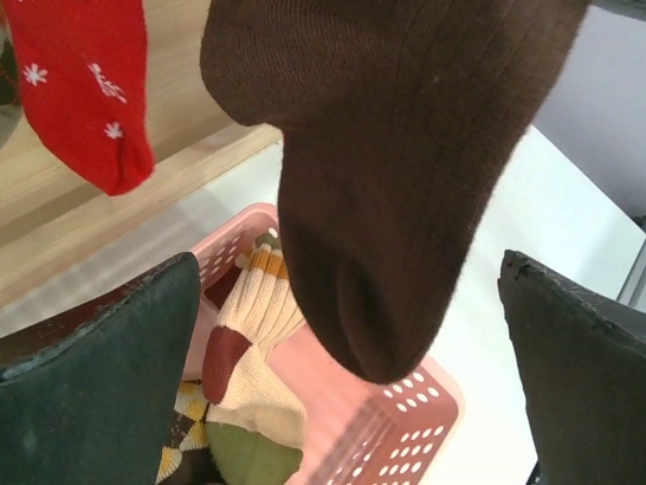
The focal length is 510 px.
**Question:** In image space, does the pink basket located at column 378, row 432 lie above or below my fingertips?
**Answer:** Below

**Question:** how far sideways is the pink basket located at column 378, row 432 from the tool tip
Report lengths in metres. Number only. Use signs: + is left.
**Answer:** -0.021

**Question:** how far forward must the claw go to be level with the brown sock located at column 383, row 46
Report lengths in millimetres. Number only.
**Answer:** 23

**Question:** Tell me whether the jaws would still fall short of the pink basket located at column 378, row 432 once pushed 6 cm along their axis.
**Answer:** Nope

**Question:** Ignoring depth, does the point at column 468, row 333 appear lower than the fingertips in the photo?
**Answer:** Yep

